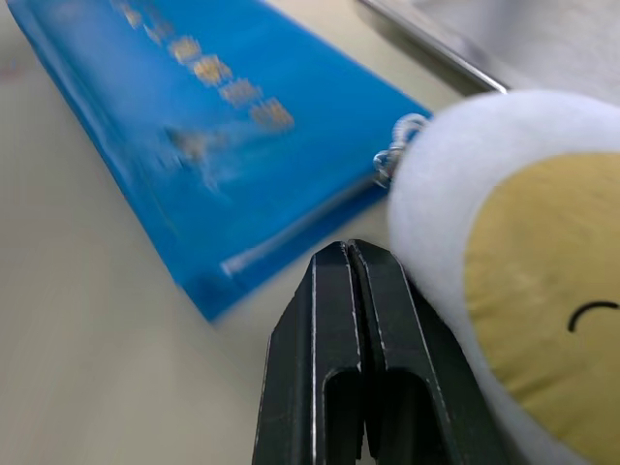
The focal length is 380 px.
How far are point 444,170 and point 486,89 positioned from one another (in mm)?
92

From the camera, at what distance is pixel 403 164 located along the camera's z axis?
7.3 cm

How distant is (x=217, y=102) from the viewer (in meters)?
0.127

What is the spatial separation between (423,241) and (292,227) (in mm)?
33

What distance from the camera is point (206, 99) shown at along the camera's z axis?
0.419ft

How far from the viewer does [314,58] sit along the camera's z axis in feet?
0.447

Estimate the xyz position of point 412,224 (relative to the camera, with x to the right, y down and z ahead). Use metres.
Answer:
(0.019, -0.001, 0.070)

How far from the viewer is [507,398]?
5.6 cm

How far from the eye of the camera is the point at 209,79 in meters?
0.134

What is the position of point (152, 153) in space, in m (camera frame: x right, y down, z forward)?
(-0.045, -0.022, 0.109)

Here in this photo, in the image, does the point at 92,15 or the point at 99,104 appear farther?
the point at 92,15

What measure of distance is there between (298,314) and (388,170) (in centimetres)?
5.3

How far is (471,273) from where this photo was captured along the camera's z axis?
63mm

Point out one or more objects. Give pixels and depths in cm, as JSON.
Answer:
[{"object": "soft toy", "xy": [504, 252], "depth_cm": 6.1}]

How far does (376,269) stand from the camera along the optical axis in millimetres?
74

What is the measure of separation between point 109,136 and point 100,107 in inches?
0.71

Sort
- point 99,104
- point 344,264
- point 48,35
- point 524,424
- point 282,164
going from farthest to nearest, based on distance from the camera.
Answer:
1. point 48,35
2. point 99,104
3. point 282,164
4. point 344,264
5. point 524,424

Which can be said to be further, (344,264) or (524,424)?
(344,264)
